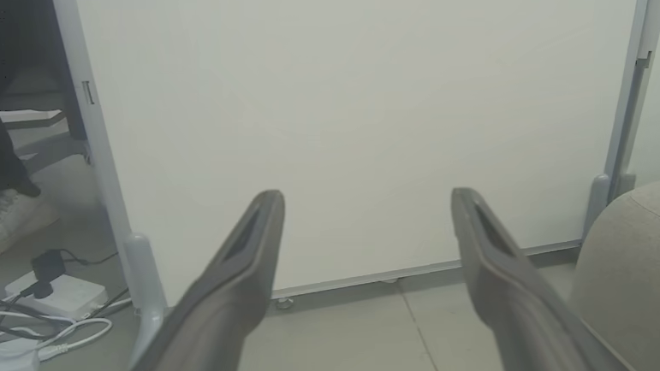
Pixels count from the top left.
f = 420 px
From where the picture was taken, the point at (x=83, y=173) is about 161.0 cm away.
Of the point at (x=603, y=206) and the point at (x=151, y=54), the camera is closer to the point at (x=151, y=54).
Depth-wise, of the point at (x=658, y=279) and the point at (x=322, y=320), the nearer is the point at (x=658, y=279).
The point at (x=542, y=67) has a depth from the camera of 70.7 cm.
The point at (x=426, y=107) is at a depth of 70.3 cm.
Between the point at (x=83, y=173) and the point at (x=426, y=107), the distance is 140.2 cm.
